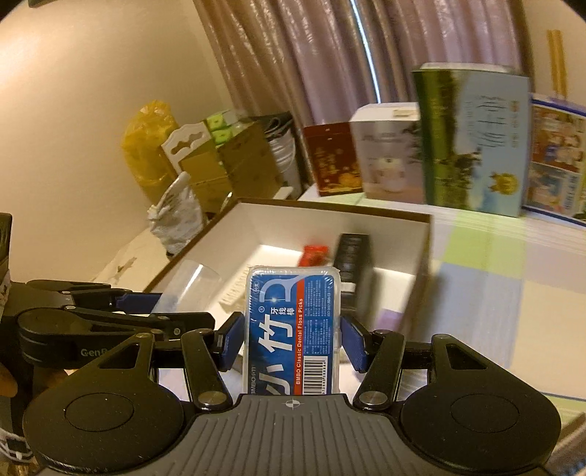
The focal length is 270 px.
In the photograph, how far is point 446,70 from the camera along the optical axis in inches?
11.91

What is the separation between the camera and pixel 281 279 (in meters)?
0.141

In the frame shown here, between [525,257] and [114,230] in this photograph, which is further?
[114,230]

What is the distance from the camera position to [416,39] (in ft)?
2.893

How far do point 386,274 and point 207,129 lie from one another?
4.629 feet

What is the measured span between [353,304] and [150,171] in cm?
144.0

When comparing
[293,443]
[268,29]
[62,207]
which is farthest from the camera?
[268,29]

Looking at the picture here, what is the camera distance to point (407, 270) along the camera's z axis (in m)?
0.392

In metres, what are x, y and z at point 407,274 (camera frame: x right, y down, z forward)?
(0.176, 0.034, 0.394)

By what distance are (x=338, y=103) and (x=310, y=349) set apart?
156.5 cm

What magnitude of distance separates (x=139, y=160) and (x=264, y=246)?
1176 mm

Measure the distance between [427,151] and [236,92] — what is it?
165.5 centimetres

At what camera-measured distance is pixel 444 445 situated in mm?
38

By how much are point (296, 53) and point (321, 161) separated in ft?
3.646

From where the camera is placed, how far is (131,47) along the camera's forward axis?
1.082 meters

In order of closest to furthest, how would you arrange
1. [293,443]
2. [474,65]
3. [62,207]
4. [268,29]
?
[293,443]
[474,65]
[62,207]
[268,29]

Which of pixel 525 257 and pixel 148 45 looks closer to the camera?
pixel 525 257

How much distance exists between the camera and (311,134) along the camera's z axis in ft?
1.767

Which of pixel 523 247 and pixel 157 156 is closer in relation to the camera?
pixel 523 247

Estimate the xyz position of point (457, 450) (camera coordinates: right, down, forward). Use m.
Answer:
(0.032, 0.038, 0.035)

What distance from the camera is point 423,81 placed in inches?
13.31

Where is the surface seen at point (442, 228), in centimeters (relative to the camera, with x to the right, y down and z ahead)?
(27.4, -4.4, 44.8)

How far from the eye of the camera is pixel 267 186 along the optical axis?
4.596 feet
